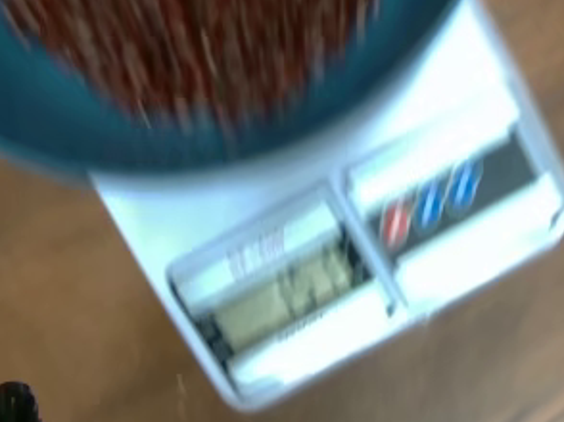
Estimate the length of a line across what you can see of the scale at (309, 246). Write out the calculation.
True size ≈ 15.4 cm
Opposite edges: (162, 300), (538, 113)
Apparent size = √((538 - 162)² + (300 - 113)²) = 420 px
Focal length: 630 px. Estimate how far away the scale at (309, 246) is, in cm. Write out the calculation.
Distance = focal length · true size / apparent size = 630 · 15.4 / 420 = 23.1 cm
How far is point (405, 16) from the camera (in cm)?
18.4
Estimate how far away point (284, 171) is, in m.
0.223
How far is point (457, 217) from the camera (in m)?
0.232
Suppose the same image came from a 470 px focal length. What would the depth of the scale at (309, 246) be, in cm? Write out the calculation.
Distance = focal length · true size / apparent size = 470 · 15.4 / 420 = 17.2 cm
